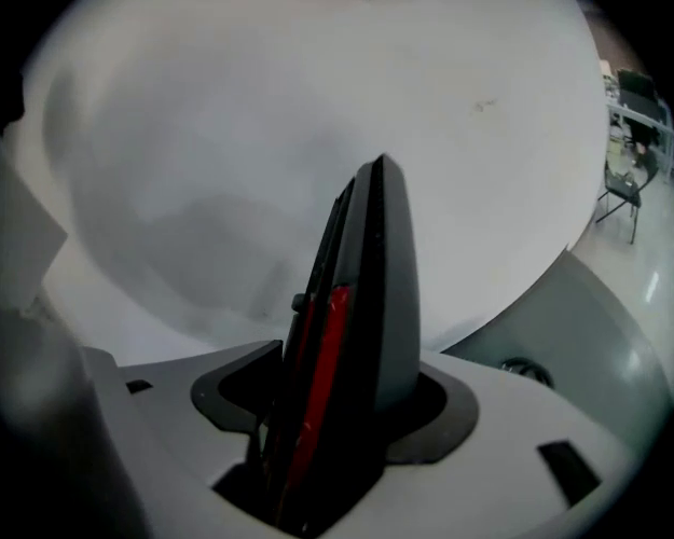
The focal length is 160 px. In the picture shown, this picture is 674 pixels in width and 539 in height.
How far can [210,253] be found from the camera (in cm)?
22.6

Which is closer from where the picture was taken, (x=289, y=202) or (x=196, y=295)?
(x=289, y=202)

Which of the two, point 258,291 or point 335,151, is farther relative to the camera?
point 258,291

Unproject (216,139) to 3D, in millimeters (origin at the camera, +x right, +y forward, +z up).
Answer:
(-147, 137, 158)

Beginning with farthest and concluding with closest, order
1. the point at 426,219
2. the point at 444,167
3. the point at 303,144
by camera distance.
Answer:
1. the point at 426,219
2. the point at 444,167
3. the point at 303,144

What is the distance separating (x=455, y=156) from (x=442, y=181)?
46 millimetres

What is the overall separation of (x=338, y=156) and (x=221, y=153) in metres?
0.147

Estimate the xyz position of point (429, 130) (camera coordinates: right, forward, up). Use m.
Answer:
(0.128, 0.164, 0.189)

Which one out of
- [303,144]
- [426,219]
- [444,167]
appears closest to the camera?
[303,144]

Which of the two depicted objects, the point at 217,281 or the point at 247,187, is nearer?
the point at 247,187

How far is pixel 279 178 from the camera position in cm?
18.3

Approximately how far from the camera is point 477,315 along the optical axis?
0.533 m

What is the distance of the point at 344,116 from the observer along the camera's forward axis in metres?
0.150

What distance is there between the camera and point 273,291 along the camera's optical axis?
0.293 metres

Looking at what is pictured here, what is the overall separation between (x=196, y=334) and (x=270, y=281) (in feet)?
1.016

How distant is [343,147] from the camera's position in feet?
0.563

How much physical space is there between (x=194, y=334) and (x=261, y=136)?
0.490 metres

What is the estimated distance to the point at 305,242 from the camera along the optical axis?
0.244 meters

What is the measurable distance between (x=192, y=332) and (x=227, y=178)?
0.413m

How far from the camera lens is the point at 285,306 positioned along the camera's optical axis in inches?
12.63

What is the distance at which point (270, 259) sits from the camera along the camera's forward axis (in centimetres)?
25.1

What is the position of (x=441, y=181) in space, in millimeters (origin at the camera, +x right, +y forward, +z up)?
(164, 211, 136)

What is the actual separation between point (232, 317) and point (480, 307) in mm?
797
